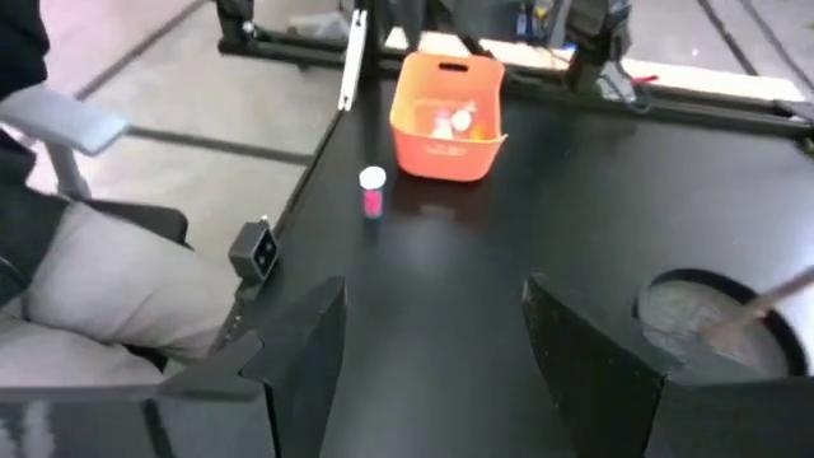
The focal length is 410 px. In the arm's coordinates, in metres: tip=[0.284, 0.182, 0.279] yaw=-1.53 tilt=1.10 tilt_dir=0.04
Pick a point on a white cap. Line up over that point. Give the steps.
White cap: pixel (372, 176)
Spot straight below the gripper: below the image
Gap right in the image ≈ -0.045 m
Gap up in the image ≈ 0.294 m
Image right, in the arm's axes = (cos(yaw), sin(yaw)) = (cos(-1.53), sin(-1.53)) = (0.041, -0.999)
Image up, in the arm's axes = (-sin(yaw), cos(yaw)) = (0.999, 0.041)
Move = gap right × image right + gap up × image up = -0.045 × (0.041, -0.999) + 0.294 × (0.999, 0.041) = (0.292, 0.057) m
Goal = tip + move = (0.284, 0.182) + (0.292, 0.057) = (0.576, 0.239) m
Distance to move = √(0.292² + 0.057²) = 0.298 m
Lined up before the move (within 0.02 m)? 0.298 ≥ 0.02, so no
